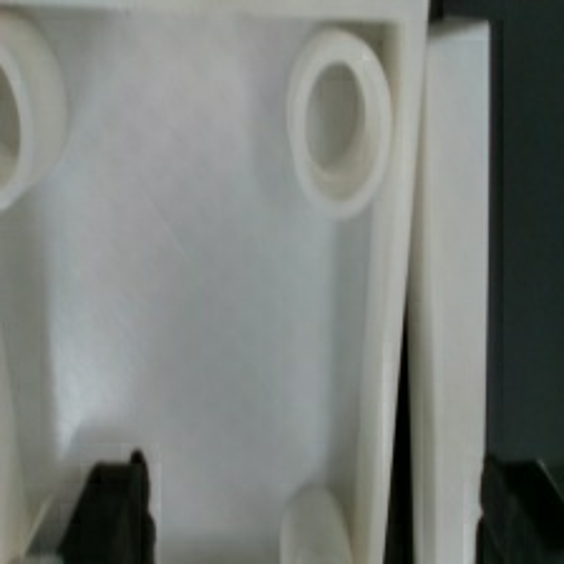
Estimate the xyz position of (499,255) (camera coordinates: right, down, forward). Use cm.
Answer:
(9.4, -0.5, 17.6)

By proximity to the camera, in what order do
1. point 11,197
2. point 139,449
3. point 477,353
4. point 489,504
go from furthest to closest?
point 139,449
point 477,353
point 11,197
point 489,504

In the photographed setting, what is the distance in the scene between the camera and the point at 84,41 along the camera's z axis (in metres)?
0.15

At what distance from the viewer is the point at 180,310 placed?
0.17 m

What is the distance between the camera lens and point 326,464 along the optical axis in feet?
0.63

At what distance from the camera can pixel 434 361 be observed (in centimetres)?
15.2

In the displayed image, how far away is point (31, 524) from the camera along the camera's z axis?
187mm

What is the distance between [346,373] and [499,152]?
0.08 m

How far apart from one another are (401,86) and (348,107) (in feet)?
0.10

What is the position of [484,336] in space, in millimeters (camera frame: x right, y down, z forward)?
(75, 12, 150)

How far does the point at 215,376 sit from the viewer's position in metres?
0.18

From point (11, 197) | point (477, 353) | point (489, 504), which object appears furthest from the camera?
point (477, 353)

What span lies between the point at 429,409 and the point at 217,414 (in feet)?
0.30

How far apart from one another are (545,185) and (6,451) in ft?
0.79

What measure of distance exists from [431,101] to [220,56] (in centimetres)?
7.6

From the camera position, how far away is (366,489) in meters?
0.18

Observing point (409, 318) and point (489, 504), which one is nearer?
point (489, 504)

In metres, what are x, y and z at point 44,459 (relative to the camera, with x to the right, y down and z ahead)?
(-0.110, 0.046, 0.181)

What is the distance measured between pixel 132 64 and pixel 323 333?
0.10 meters

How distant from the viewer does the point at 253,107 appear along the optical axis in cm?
15.4

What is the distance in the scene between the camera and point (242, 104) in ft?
0.50

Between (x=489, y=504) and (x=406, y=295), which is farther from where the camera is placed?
(x=406, y=295)

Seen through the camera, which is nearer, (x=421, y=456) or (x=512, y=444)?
(x=421, y=456)
